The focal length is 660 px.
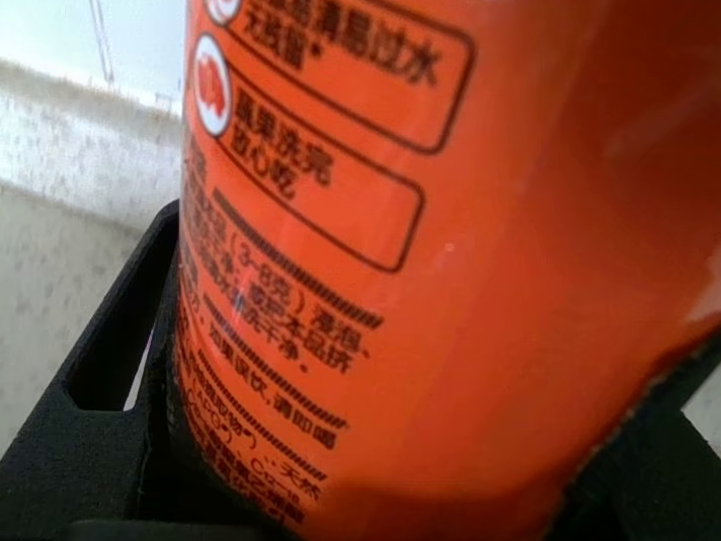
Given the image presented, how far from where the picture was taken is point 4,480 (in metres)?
0.07

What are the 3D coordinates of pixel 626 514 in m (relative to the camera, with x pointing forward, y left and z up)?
(0.077, -0.029, -0.027)

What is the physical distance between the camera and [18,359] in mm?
179

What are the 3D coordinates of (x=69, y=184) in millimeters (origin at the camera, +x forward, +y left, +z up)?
(210, 98, 29)

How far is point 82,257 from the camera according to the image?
0.679ft

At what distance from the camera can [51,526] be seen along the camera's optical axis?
67 millimetres

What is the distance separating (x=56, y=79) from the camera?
18.9 cm

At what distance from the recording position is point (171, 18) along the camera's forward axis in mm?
169

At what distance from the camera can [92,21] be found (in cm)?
17.6

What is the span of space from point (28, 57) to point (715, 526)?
201 millimetres

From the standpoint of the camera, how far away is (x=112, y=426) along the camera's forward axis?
0.259ft

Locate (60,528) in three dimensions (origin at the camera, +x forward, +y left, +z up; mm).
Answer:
(66, 31, -27)

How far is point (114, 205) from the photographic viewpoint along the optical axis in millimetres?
213
